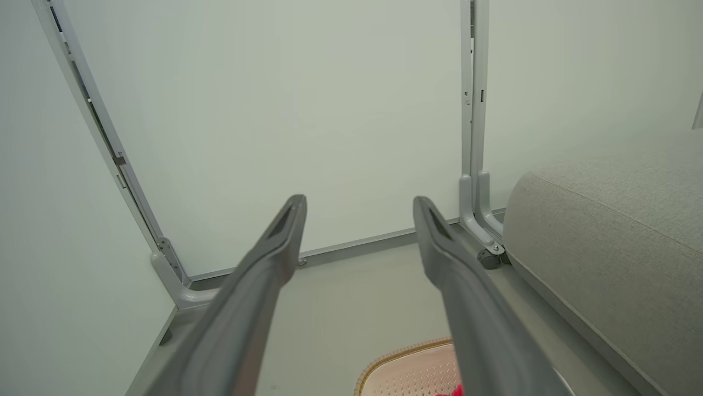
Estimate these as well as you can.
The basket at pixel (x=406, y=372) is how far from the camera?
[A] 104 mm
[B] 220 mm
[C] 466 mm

[C]

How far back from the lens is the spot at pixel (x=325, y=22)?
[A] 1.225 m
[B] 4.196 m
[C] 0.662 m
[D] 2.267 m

[C]

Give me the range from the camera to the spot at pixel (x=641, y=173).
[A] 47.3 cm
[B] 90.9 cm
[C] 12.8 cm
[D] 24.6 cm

[A]

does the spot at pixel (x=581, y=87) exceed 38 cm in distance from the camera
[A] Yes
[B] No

[A]

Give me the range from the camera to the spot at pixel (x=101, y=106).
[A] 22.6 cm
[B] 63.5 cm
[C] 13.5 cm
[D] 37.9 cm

[B]

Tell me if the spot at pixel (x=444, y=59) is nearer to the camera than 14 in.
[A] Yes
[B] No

[B]

